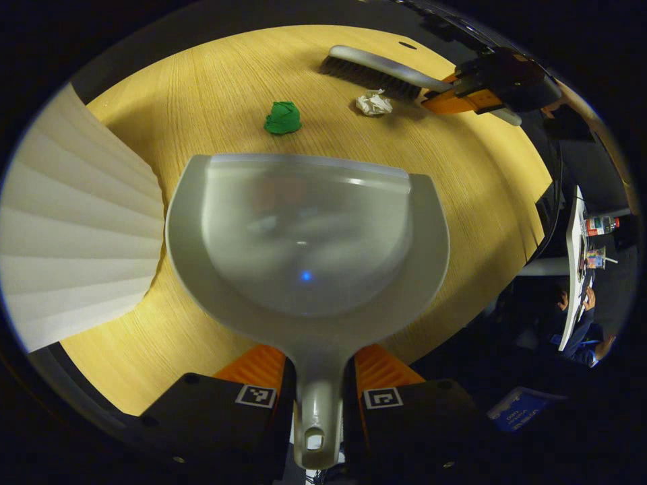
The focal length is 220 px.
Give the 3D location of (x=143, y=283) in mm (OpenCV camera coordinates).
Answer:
(-129, 33, 113)

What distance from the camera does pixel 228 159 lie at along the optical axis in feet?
0.480

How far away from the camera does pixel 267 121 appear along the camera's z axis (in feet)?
0.504

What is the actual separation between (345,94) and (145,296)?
12.26 inches

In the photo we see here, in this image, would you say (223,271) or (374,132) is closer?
(223,271)

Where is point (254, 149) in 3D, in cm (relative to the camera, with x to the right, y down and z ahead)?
(-6.0, -9.3, 16.7)

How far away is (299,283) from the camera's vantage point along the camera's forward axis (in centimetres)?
14.9

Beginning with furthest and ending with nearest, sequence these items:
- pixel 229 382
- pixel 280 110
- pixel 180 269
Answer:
pixel 280 110
pixel 180 269
pixel 229 382

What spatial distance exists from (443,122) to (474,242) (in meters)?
0.191

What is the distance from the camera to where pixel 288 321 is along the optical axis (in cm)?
13.0

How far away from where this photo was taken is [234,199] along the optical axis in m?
0.150

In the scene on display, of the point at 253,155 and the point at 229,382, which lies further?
the point at 253,155

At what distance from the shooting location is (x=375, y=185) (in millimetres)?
171

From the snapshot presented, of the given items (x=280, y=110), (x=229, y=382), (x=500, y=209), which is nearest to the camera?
(x=229, y=382)

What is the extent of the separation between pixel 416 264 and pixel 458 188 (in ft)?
0.460

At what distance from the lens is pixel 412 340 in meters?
0.179

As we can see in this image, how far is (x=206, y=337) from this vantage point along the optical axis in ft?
0.465

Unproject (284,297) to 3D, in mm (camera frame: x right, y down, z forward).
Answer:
(-27, 43, 143)

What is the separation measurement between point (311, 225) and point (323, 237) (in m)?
0.013

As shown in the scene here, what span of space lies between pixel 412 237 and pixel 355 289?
0.068 metres

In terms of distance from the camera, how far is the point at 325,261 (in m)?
0.157

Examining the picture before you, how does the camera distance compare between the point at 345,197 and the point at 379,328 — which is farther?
the point at 345,197

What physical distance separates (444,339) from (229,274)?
22.5 centimetres
